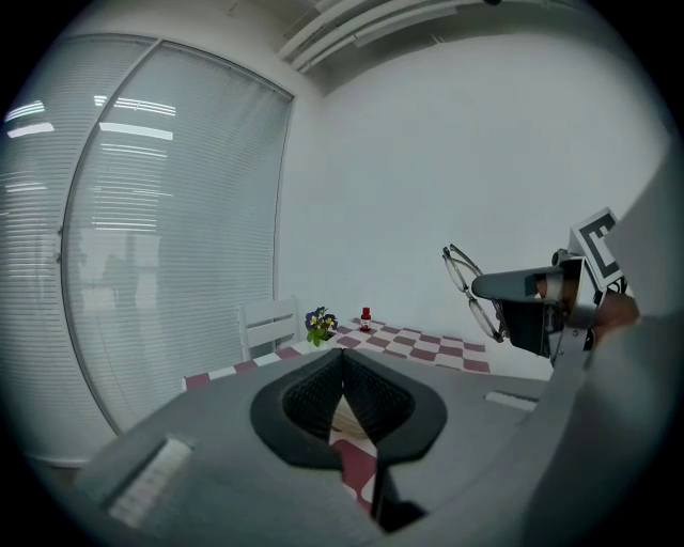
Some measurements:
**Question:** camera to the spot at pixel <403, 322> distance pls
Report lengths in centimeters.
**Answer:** 73.0 cm from the camera.

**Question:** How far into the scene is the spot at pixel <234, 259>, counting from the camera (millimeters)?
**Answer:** The spot at pixel <234, 259> sits about 737 mm away.

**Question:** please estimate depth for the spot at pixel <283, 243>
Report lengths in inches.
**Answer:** It's roughly 36.7 in from the lens.

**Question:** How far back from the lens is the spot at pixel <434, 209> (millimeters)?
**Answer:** 634 mm, roughly.

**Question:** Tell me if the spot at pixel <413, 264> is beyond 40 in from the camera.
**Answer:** no

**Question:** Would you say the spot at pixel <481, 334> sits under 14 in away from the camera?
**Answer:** no

